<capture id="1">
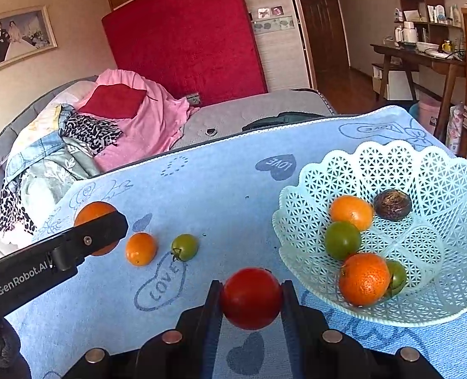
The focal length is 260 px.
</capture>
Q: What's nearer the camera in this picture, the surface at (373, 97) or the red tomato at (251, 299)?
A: the red tomato at (251, 299)
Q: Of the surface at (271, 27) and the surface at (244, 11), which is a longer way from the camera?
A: the surface at (271, 27)
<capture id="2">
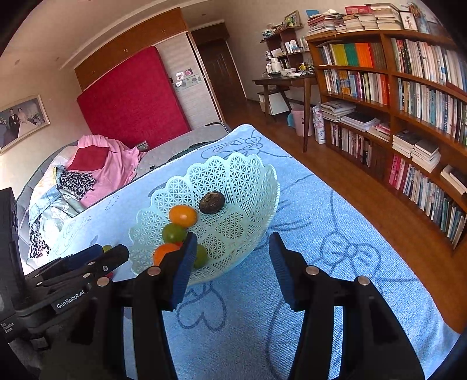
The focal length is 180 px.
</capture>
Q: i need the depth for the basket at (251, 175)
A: 25 cm
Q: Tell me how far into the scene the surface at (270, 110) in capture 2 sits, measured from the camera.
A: 251 cm
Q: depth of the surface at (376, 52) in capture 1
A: 194 cm
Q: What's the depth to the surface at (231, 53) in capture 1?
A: 266 cm
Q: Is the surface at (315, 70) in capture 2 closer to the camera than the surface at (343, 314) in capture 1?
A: no
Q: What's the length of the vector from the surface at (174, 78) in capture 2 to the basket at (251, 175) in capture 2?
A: 329 cm
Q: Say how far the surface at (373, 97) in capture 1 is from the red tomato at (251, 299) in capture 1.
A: 338 cm
